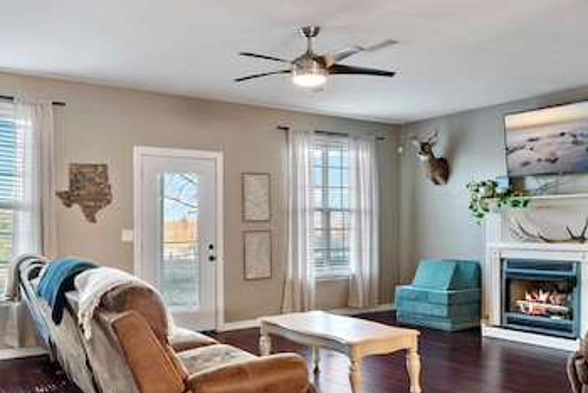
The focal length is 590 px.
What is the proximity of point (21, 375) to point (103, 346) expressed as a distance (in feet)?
8.75

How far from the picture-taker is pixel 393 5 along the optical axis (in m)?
4.02

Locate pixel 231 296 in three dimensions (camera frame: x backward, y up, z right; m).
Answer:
(-6.92, -1.19, -0.75)

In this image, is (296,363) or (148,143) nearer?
(296,363)

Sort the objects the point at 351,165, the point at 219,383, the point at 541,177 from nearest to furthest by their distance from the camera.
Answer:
the point at 219,383 < the point at 541,177 < the point at 351,165

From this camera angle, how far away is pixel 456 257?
304 inches

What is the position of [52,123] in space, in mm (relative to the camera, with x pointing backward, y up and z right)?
(-5720, 707, -2352)

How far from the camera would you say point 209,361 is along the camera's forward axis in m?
3.33

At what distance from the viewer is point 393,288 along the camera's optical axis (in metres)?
8.45

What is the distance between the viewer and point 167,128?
6518 mm

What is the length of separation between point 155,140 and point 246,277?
1.95 m

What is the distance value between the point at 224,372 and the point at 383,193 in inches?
238

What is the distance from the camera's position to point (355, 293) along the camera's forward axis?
786 centimetres

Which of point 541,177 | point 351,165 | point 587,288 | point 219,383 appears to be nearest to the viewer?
point 219,383

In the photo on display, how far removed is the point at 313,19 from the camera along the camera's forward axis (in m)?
4.23

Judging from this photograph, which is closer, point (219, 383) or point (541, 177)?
point (219, 383)

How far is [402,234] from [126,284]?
6320 mm

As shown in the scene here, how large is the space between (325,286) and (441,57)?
3557 mm

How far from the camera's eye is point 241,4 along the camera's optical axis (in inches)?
155

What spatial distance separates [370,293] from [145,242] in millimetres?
3266

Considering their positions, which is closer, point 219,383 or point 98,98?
point 219,383

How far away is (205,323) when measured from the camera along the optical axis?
22.0 ft

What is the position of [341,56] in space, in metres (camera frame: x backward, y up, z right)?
(-3.98, 0.93, 0.32)
